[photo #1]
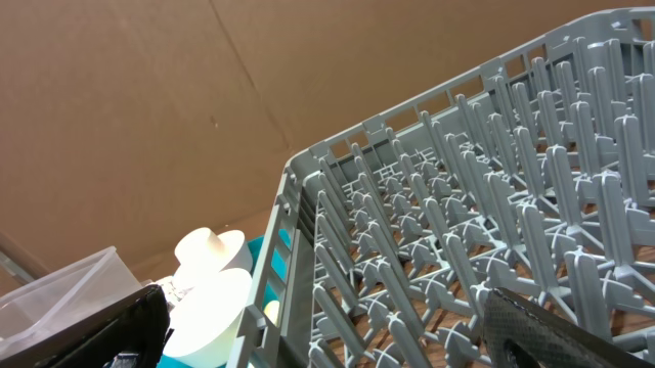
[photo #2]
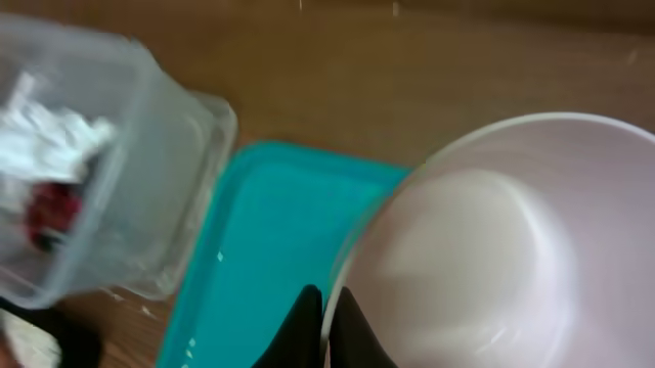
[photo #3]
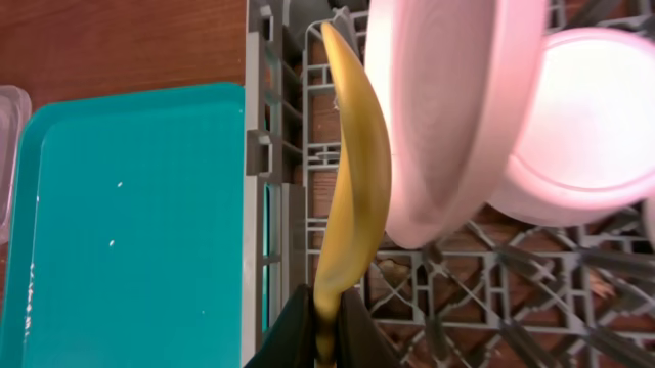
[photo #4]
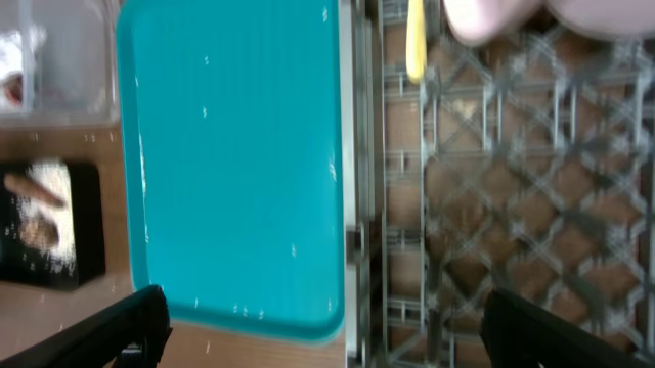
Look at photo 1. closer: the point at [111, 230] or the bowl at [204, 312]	The bowl at [204, 312].
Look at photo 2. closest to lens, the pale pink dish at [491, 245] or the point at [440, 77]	The pale pink dish at [491, 245].
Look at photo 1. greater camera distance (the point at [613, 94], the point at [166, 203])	The point at [166, 203].
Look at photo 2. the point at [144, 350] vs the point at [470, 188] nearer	The point at [470, 188].
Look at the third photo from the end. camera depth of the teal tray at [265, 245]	0.28 metres.
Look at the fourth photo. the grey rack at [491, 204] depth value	0.29 metres.
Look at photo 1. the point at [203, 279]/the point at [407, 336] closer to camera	The point at [407, 336].
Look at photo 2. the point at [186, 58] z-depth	0.35 metres.
